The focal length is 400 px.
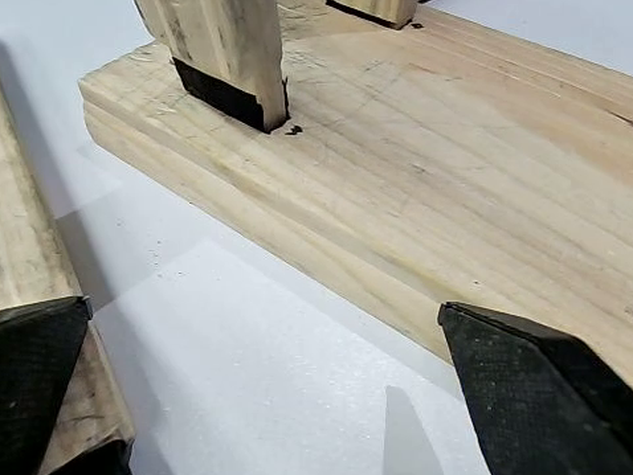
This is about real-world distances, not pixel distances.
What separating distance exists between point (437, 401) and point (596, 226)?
68 mm

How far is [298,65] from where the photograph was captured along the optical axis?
0.539 ft

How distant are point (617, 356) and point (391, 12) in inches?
6.18

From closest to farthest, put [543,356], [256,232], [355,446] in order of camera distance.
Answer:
[543,356], [355,446], [256,232]

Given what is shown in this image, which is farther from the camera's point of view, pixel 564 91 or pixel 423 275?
pixel 564 91

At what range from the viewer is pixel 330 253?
12.2 centimetres

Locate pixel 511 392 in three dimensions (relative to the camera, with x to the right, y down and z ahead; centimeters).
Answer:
(3.4, 2.7, 7.2)

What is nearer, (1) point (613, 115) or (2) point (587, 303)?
(2) point (587, 303)

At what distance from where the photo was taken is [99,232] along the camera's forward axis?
0.434 ft

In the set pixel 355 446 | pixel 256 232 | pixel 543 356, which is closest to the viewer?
pixel 543 356

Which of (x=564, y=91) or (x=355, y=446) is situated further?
(x=564, y=91)

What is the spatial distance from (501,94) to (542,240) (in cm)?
7.2

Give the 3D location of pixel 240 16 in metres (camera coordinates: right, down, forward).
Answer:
(-0.020, -0.056, 0.107)

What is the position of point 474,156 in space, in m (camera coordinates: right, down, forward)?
(0.051, -0.026, 0.140)

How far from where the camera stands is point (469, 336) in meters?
0.085

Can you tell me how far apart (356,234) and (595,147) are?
9.4cm

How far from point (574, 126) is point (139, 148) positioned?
0.156m

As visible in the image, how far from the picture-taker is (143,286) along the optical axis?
0.396ft

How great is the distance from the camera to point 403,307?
0.386ft

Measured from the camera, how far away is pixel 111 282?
0.120 meters

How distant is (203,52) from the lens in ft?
0.403

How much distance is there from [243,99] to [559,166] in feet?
0.340

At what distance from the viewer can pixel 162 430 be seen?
0.309 ft
